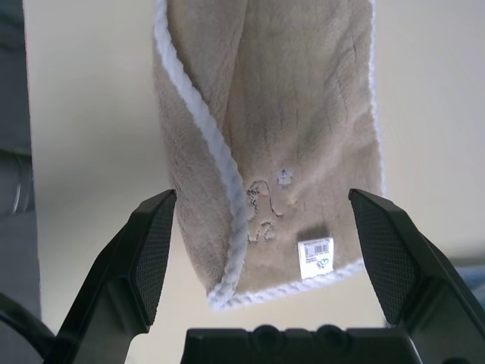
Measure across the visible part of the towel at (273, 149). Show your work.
Actual span ≈ 15.7 cm
Edges: (167, 156), (379, 143)
Span in pixels = √((379 - 167)² + (156 - 143)²) = 212 px
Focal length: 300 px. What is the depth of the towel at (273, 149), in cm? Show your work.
Distance from the camera = focal length · actual span / span in pixels = 300 · 15.7 / 212 = 22.2 cm
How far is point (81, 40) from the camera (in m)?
0.174
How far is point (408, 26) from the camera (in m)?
0.214
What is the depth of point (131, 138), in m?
0.190
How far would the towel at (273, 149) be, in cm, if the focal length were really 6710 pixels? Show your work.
Distance from the camera = focal length · actual span / span in pixels = 6710 · 15.7 / 212 = 496.9 cm
